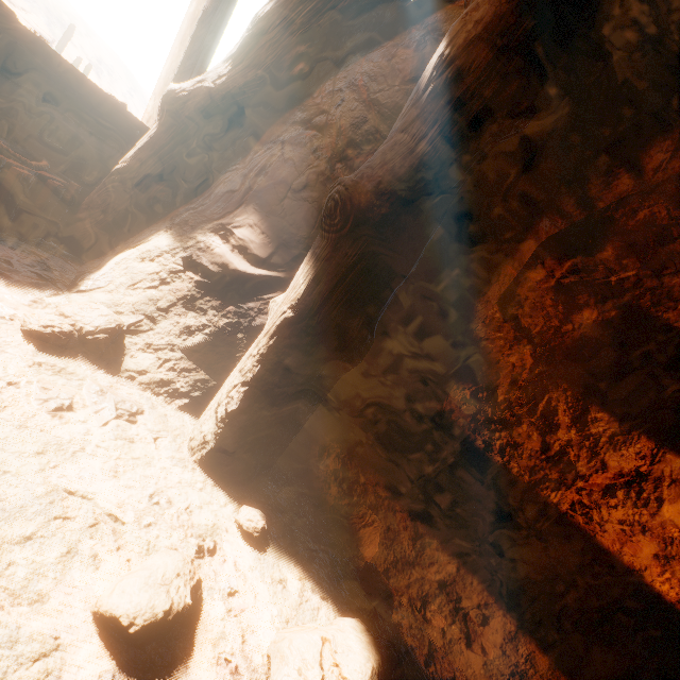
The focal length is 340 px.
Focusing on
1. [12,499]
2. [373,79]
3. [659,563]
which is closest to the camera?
[12,499]

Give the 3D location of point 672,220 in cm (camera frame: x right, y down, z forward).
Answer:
(137, -49, 140)

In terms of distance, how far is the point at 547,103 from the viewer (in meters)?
1.56

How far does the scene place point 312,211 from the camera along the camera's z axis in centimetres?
187

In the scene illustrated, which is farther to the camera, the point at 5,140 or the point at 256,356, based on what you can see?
the point at 5,140

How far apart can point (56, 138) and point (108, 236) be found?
66 centimetres

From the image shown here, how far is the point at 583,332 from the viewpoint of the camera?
149 cm

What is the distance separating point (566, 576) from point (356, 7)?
9.77ft

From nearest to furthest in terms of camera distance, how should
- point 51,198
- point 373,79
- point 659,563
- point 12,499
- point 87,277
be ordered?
point 12,499
point 659,563
point 373,79
point 87,277
point 51,198

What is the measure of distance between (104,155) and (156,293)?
154 cm

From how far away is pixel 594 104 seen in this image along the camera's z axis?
1499mm

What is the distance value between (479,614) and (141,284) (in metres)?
2.31

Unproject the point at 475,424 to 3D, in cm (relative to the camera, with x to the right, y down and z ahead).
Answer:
(63, 39, 158)

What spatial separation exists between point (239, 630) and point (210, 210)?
6.63 feet

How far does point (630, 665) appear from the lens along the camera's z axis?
1.33 meters

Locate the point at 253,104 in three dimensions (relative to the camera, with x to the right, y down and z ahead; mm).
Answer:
(-537, -1460, 2109)

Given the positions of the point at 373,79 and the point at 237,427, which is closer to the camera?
the point at 237,427

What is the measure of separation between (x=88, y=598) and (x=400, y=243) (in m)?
1.45

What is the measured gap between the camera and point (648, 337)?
140 centimetres

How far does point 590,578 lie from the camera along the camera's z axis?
54.6 inches

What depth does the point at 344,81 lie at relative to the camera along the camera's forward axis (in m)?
1.96

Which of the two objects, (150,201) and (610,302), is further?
(150,201)

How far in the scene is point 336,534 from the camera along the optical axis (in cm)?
166
